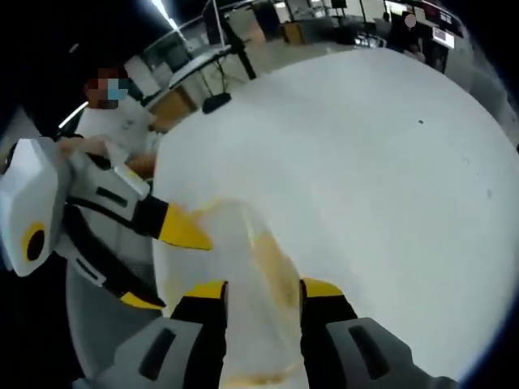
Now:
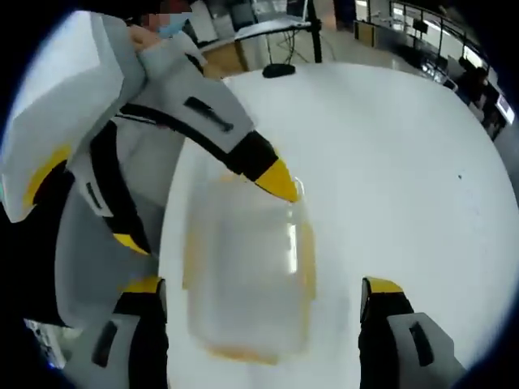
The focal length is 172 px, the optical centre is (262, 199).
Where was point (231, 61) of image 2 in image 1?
[178, 106]
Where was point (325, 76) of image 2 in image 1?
[262, 90]
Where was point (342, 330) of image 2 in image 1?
hidden
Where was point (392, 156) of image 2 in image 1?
[345, 139]
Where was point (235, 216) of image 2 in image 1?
[212, 258]
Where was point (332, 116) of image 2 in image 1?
[275, 126]
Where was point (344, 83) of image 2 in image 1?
[279, 90]
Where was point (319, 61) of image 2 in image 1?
[254, 77]
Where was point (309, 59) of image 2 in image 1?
[244, 79]
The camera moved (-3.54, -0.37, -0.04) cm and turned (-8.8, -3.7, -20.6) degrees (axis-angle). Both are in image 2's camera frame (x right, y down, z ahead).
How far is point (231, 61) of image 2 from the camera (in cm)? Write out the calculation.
Same point in image 1: (178, 106)
Lens distortion: too large to triangulate
Depth by eye ≈ 138.6 cm
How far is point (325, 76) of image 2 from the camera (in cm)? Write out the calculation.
Same point in image 1: (262, 90)
Lens distortion: too large to triangulate
Depth by eye ≈ 36.9 cm
